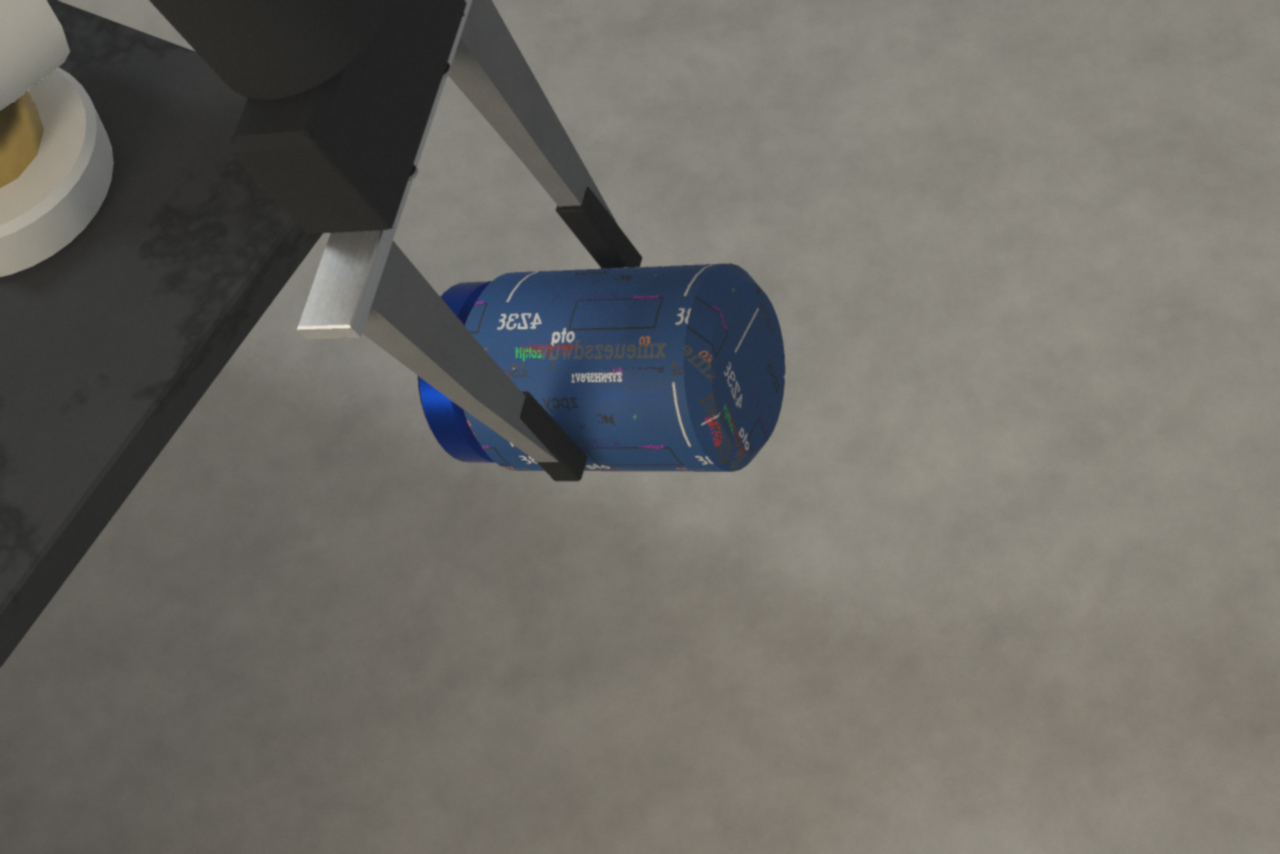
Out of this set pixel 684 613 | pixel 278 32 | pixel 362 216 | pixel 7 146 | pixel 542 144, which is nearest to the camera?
pixel 278 32

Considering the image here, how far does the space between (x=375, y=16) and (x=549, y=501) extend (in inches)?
50.75

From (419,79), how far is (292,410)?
1340 millimetres

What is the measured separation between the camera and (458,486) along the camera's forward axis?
1890 millimetres

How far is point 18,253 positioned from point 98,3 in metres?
1.152

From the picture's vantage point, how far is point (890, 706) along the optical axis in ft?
5.710

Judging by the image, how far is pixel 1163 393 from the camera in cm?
185.9

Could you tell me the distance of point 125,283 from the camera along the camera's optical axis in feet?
3.770

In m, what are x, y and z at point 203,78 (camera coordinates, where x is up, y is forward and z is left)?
(0.180, 1.217, 0.225)

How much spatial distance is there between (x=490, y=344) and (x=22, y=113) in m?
0.493

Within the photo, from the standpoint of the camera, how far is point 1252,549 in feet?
5.823

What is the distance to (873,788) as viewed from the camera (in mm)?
1707

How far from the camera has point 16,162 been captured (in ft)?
3.747

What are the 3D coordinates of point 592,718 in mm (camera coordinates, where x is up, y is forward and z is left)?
(-218, 1764, 36)

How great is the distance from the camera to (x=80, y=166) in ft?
3.772

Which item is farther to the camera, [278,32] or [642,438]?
[642,438]

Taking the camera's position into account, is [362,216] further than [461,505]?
No

